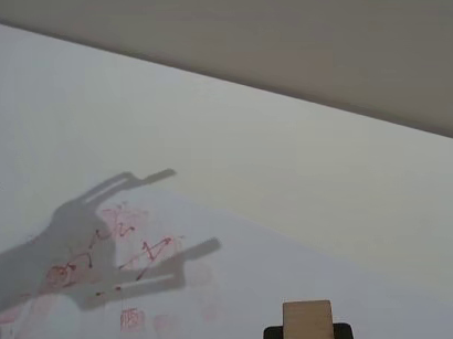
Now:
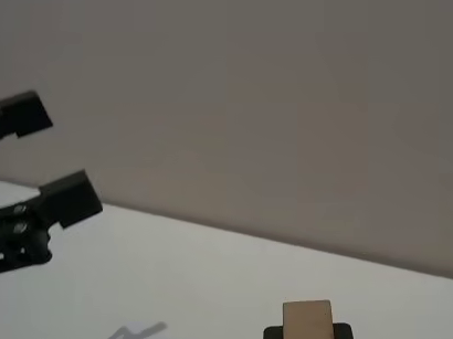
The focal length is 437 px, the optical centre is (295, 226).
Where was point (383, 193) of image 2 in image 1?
[433, 39]
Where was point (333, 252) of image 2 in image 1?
[360, 119]
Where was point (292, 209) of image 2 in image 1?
[318, 61]
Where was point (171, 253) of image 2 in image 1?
[175, 105]
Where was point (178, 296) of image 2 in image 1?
[178, 148]
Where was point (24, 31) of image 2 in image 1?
out of view
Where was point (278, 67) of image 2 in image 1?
out of view
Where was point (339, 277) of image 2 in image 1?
[365, 143]
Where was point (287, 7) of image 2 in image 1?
out of view
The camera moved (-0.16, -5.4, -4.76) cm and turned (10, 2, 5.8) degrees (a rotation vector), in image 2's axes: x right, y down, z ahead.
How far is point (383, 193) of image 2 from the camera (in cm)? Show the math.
Same point in image 1: (433, 39)
Lens distortion: small
With the camera's turn undone = (433, 39) rotated by (-10, -2, -5.8) degrees = (394, 114)
Shift in y = 114 - 193 = -79 px
Pixels from centre = 114 - 226 = -112 px
Depth = (focal length * move down - pixels from centre * move ahead) / shift = (437 * (-5.4) - (-112) * (-4.76)) / (-79) = (-2359.8 - 533.12) / (-79) = -2892.92 / (-79) = 36.6 cm
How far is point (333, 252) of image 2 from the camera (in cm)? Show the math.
Same point in image 1: (360, 119)
Lens distortion: small
With the camera's turn undone = (360, 119) rotated by (-10, -2, -5.8) degrees = (336, 192)
Shift in y = 192 - 252 = -60 px
Pixels from centre = 192 - 226 = -34 px
Depth = (focal length * move down - pixels from centre * move ahead) / shift = (437 * (-5.4) - (-34) * (-4.76)) / (-60) = (-2359.8 - 161.84) / (-60) = -2521.64 / (-60) = 42.0 cm
